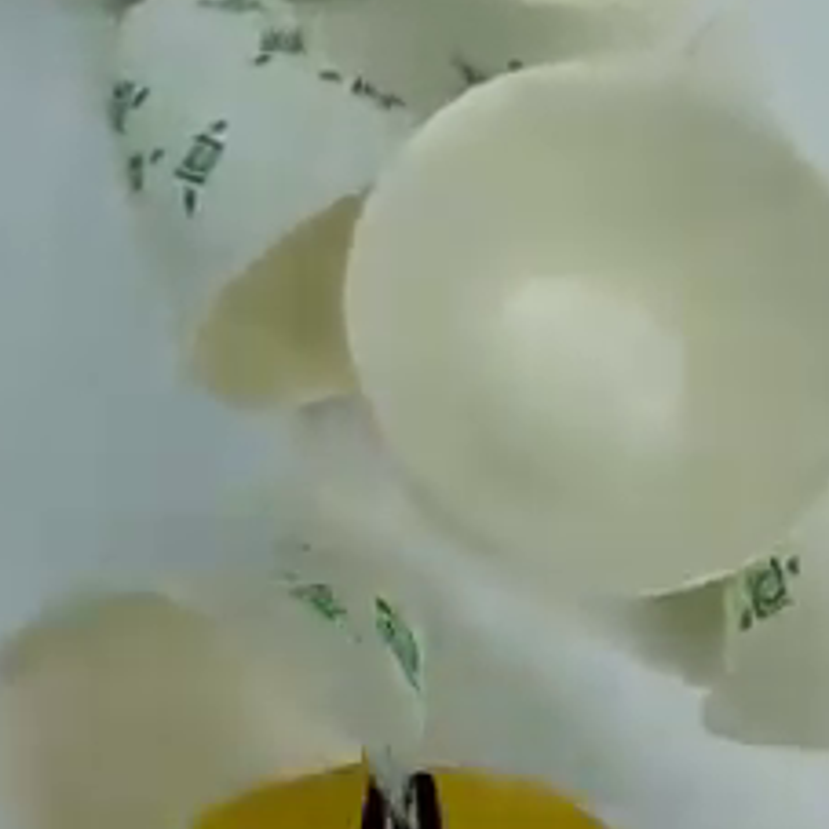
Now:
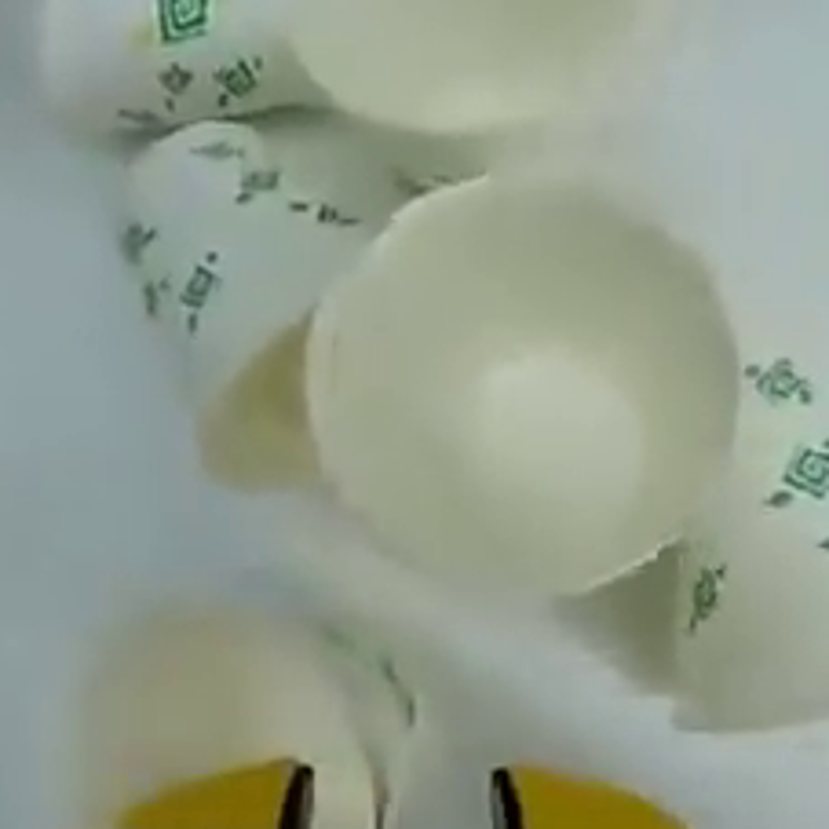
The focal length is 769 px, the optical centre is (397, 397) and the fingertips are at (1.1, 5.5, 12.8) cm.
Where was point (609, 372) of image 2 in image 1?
[710, 312]
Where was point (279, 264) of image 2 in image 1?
[304, 141]
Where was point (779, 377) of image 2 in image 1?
out of view
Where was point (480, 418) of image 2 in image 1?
[550, 343]
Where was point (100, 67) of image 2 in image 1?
out of view
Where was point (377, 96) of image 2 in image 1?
out of view
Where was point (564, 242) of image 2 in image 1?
[673, 150]
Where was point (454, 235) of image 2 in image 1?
[547, 119]
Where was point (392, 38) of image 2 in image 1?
out of view
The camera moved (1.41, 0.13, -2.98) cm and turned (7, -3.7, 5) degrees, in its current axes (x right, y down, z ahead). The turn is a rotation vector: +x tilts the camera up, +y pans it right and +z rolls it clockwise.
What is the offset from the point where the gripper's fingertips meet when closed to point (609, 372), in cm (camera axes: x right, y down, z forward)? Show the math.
Match in image 1: (710, 312)
Lens distortion: noticeable, but triangulation still works here
With the camera's turn undone = (710, 312) rotated by (-7, 3.7, -5) degrees = (762, 375)
Disparity in x = 762 - 609 = 153 px
Pixels from centre = 762 - 397 = 365 px
Depth = (focal length * move right - pixels from centre * move ahead) / disparity = (769 * 1.41 - 365 * (-2.98)) / 153 = (1084.29 - (-1087.7)) / 153 = 2171.99 / 153 = 14.2 cm
Right of the camera = (x - centre x) * depth / focal length = (609 - 397) * 14.2 / 769 = 3.9 cm
Down from the camera = (y - centre y) * depth / focal length = (372 - 397) * 14.2 / 769 = -0.5 cm
Offset = (right, down, depth) - fingertips = (3.9, -0.5, 14.2) - (1.1, 5.5, 12.8) = (2.8, -6.0, 1.4) cm
If I closed now, would that point be between the fingertips? no
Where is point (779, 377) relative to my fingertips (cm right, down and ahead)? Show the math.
Match in image 1: out of view, so can't triangulate
Depth by eye ≈ 13.8 cm
Right of the camera ≈ 7.5 cm
Down from the camera ≈ -0.4 cm
Offset = (right, down, depth) - fingertips = (7.5, -0.4, 13.8) - (1.1, 5.5, 12.8) = (6.4, -5.9, 1.0) cm
If I closed now, would that point be between the fingertips? no
